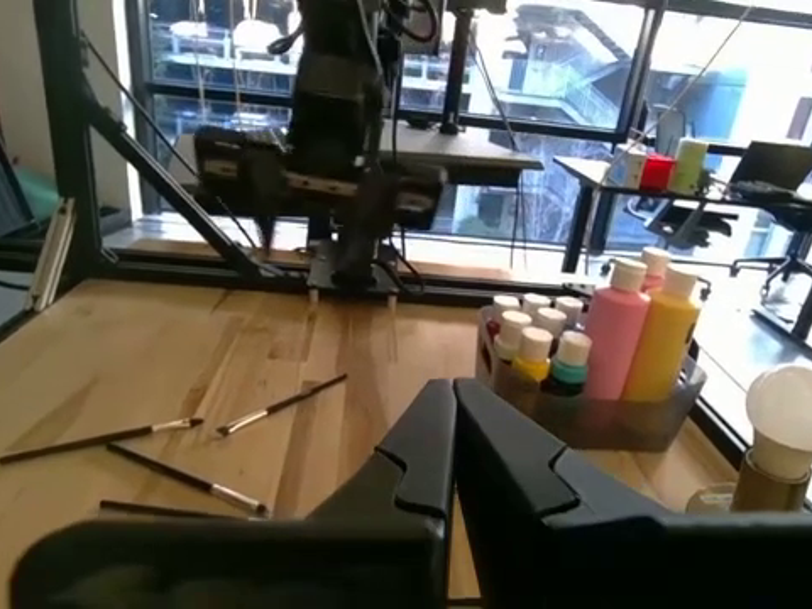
> How big is the tall pink bottle along its longest side? Reply in plain English.
The physical length of the tall pink bottle comes to roughly 12.8 centimeters.
> Range to the tall pink bottle? Reply in plain English.
Seen from the camera, the tall pink bottle lies at a depth of 48.7 centimeters.
> From this vantage point, how far off is the tiny white-capped bottles? Reply in plain English.
The image puts the tiny white-capped bottles at a depth of 48.8 centimeters.
